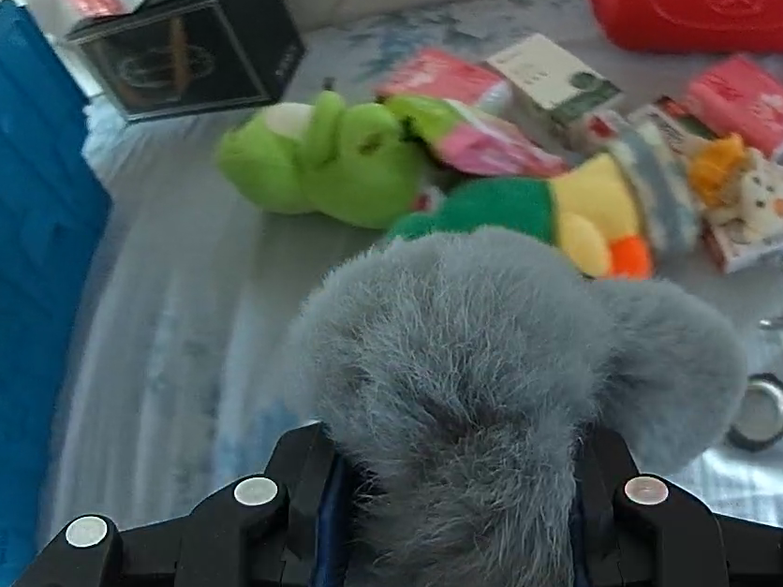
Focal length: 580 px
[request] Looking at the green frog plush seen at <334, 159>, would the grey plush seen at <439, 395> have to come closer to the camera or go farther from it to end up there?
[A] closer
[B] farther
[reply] [B]
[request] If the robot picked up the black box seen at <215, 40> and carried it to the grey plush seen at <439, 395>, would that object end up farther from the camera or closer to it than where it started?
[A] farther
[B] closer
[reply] [B]
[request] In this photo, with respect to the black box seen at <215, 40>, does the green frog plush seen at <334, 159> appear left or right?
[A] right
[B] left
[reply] [A]
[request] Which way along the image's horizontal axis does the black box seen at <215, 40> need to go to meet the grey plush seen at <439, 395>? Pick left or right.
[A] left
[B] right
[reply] [B]
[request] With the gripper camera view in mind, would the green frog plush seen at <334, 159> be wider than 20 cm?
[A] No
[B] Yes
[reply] [A]
